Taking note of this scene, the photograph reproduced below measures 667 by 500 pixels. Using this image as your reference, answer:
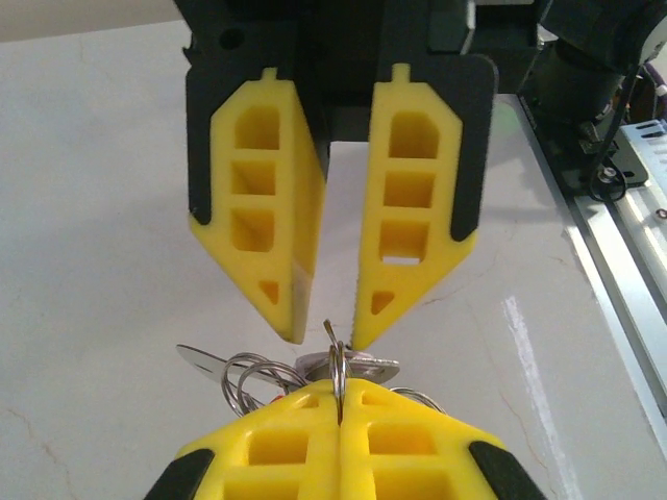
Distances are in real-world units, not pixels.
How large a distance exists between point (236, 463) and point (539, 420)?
26.0 centimetres

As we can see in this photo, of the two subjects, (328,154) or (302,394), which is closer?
(302,394)

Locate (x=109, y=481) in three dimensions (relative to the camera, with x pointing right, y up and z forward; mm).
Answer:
(-146, -151, 264)

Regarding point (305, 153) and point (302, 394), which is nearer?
point (302, 394)

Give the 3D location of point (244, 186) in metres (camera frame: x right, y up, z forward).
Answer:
(-0.022, 0.015, 0.101)

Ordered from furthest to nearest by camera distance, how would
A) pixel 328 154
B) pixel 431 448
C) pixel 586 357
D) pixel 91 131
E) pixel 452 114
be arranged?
pixel 91 131 > pixel 586 357 > pixel 328 154 > pixel 452 114 > pixel 431 448

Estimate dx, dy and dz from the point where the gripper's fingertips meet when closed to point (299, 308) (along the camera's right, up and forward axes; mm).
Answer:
(-10, 20, 12)

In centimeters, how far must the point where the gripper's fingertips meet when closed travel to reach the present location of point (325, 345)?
20.8

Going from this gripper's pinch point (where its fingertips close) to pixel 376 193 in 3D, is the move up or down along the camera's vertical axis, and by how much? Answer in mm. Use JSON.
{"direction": "up", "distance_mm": 47}

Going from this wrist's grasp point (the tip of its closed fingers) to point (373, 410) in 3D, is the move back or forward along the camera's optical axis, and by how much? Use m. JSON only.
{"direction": "back", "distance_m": 0.019}

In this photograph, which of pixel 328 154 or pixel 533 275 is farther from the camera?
pixel 533 275

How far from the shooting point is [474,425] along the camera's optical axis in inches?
10.34

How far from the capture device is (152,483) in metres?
0.26

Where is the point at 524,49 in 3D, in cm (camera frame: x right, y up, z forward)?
(5.3, 5.6, 11.3)

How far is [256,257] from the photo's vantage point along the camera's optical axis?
0.320 feet

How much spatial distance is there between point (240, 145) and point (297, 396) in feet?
0.19

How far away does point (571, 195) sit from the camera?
0.34 m

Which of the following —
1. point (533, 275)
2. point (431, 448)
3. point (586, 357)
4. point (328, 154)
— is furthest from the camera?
point (533, 275)

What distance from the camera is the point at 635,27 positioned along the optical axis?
0.898 ft

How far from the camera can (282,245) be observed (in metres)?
0.10

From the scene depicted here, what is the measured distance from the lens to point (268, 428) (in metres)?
0.07

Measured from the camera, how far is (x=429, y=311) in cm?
30.4

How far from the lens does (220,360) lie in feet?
0.93

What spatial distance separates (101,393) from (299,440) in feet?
0.93

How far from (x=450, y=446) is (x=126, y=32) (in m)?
0.63

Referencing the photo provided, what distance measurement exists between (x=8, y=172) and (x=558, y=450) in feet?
1.77
